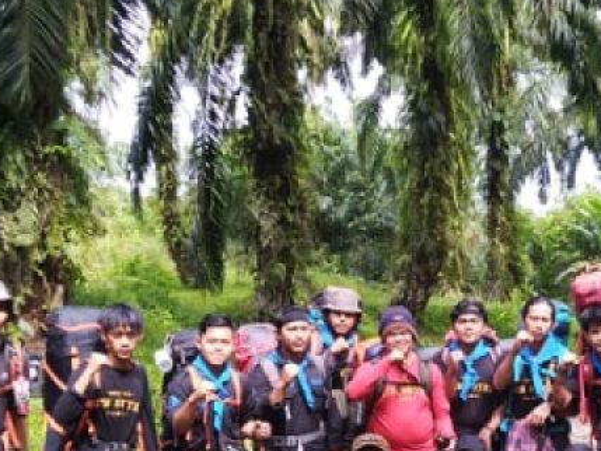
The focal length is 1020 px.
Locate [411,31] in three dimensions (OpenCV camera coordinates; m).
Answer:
(1.37, -2.33, 12.61)

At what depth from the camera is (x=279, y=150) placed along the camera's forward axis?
10577mm

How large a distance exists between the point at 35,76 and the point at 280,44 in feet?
11.1

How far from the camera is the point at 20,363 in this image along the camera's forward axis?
201 inches

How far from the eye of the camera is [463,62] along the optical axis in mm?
11575

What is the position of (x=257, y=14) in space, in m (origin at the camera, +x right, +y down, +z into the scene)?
(-0.39, -2.00, 10.15)

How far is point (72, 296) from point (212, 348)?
14.0 feet

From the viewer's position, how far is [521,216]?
21698mm

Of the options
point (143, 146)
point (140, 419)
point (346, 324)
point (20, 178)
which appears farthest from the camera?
point (143, 146)

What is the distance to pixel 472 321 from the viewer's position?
5.91 metres

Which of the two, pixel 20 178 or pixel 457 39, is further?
pixel 457 39

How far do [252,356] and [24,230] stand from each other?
3.30m

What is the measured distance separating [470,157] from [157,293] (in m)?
5.19

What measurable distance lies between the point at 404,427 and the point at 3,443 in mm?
2021

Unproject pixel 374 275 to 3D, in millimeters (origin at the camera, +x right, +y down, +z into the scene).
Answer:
(1691, 1127, 22975)

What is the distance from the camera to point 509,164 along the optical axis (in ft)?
52.7

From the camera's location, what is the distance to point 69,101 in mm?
8696

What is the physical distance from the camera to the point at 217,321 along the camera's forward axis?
5490 millimetres

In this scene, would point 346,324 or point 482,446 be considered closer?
point 482,446

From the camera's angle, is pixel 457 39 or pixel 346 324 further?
pixel 457 39

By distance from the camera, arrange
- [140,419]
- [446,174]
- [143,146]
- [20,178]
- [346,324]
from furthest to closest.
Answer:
[143,146] > [446,174] > [20,178] > [346,324] > [140,419]

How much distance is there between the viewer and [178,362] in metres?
5.67

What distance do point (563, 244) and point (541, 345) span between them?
1698cm
